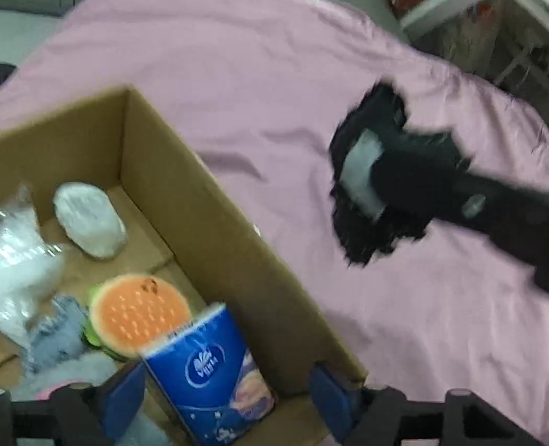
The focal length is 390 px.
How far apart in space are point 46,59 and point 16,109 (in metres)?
0.074

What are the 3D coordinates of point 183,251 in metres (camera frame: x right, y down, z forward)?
(-0.058, 0.018, 0.242)

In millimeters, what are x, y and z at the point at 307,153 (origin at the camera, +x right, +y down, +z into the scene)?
(31, -64, 352)

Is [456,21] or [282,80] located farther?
[456,21]

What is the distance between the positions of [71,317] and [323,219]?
0.209 meters

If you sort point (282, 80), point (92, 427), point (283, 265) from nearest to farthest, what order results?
point (92, 427), point (283, 265), point (282, 80)

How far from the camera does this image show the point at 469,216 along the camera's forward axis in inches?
4.09

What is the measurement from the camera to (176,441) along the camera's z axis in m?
0.186

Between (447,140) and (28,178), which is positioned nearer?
(447,140)

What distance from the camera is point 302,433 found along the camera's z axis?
161mm

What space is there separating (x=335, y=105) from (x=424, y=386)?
11.38 inches

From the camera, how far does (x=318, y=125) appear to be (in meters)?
0.368

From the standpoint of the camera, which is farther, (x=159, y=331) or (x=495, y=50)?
(x=495, y=50)

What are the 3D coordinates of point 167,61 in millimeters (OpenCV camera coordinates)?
(-100, -164, 352)

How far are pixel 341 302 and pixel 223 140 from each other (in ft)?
0.531

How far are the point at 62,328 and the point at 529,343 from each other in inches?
16.48

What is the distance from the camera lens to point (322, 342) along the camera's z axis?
0.175m

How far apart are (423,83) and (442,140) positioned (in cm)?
44.7

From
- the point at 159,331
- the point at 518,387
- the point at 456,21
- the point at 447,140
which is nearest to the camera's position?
the point at 447,140

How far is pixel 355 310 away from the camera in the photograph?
0.285m

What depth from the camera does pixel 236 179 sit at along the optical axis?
0.309 meters

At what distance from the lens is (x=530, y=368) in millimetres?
318

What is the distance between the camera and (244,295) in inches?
8.27
